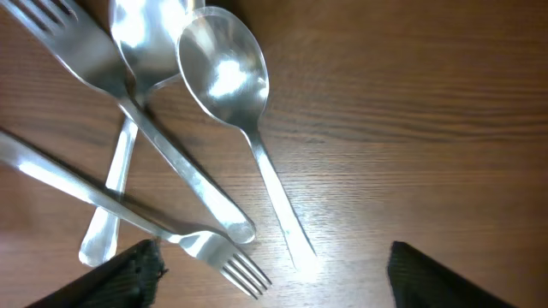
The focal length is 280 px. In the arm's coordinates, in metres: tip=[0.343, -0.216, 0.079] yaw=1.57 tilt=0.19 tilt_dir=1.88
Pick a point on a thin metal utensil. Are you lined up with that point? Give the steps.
Thin metal utensil: pixel (204, 244)
Going straight down, the gripper lands at: (247, 159)
Offset right in the picture ≈ -0.031 m
Offset up in the picture ≈ -0.062 m
Picture right, in the arm's axes = (cos(yaw), sin(yaw)) = (cos(1.57), sin(1.57)) = (0.001, 1.000)
Picture up, in the arm's axes = (-sin(yaw), cos(yaw)) = (-1.000, 0.001)
Move = offset right × picture right + offset up × picture up = -0.031 × (0.001, 1.000) + (-0.062) × (-1.000, 0.001) = (0.062, -0.031) m
New position = tip + move = (0.343, -0.216) + (0.062, -0.031) = (0.405, -0.247) m
Distance to move = √(0.062² + (-0.031)²) = 0.069 m
Lined up (within 0.02 m)? 0.069 ≥ 0.02, so no
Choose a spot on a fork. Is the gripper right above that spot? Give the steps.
Fork: pixel (60, 24)
Going straight down, the gripper lands at: (247, 159)
Offset right in the picture ≈ -0.088 m
Offset up in the picture ≈ 0.076 m
Picture right, in the arm's axes = (cos(yaw), sin(yaw)) = (cos(1.57), sin(1.57)) = (0.001, 1.000)
Picture up, in the arm's axes = (-sin(yaw), cos(yaw)) = (-1.000, 0.001)
Move = offset right × picture right + offset up × picture up = -0.088 × (0.001, 1.000) + 0.076 × (-1.000, 0.001) = (-0.076, -0.088) m
New position = tip + move = (0.343, -0.216) + (-0.076, -0.088) = (0.267, -0.304) m
Distance to move = √((-0.076)² + (-0.088)²) = 0.116 m
Lined up (within 0.02 m)? 0.116 ≥ 0.02, so no
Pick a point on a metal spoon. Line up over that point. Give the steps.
Metal spoon: pixel (221, 60)
Going straight down, the gripper lands at: (247, 159)
Offset right in the picture ≈ -0.012 m
Offset up in the picture ≈ 0.059 m
Picture right, in the arm's axes = (cos(yaw), sin(yaw)) = (cos(1.57), sin(1.57)) = (0.001, 1.000)
Picture up, in the arm's axes = (-sin(yaw), cos(yaw)) = (-1.000, 0.001)
Move = offset right × picture right + offset up × picture up = -0.012 × (0.001, 1.000) + 0.059 × (-1.000, 0.001) = (-0.059, -0.012) m
New position = tip + move = (0.343, -0.216) + (-0.059, -0.012) = (0.284, -0.228) m
Distance to move = √((-0.059)² + (-0.012)²) = 0.060 m
Lined up before the move (within 0.02 m)? 0.060 ≥ 0.02, so no
